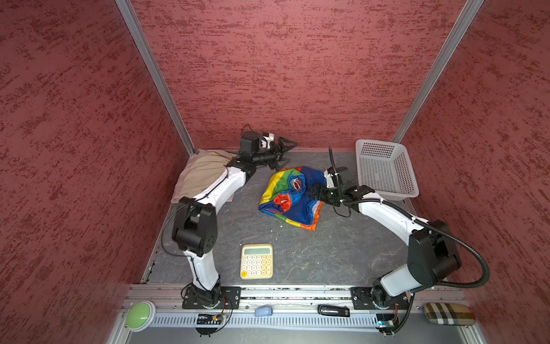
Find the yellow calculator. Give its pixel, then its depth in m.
(257, 260), 0.819 m
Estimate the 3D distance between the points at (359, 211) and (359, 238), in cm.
34.2
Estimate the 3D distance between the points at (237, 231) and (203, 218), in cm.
46.6
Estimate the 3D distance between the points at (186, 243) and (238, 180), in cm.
22.3
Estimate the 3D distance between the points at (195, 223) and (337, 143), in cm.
95.6
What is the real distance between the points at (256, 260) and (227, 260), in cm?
12.3
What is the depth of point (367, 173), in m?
1.138
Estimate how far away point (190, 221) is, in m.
0.527
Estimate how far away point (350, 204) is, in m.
0.645
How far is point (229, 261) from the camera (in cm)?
84.0
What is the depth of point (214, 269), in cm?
64.3
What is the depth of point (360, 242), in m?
0.900
